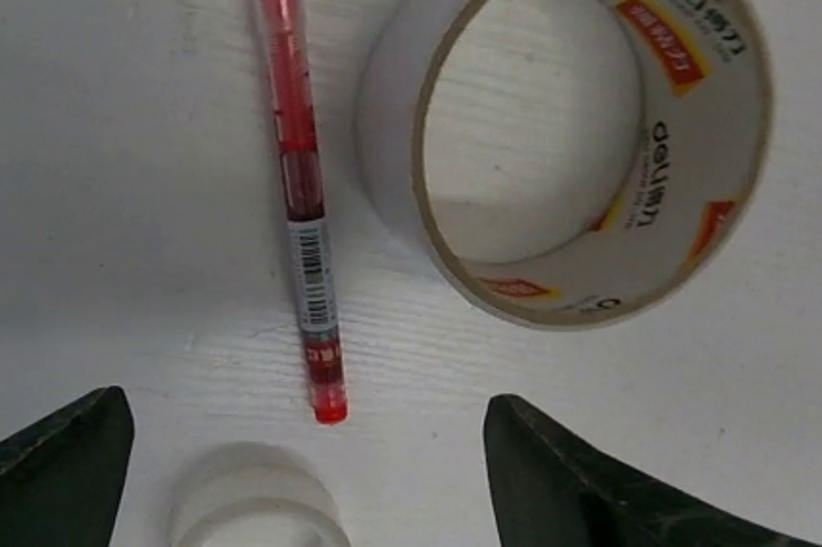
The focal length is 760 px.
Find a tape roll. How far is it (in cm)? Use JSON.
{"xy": [688, 20], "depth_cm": 16.6}
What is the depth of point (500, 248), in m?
0.208
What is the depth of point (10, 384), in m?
0.195
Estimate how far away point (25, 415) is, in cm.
19.9
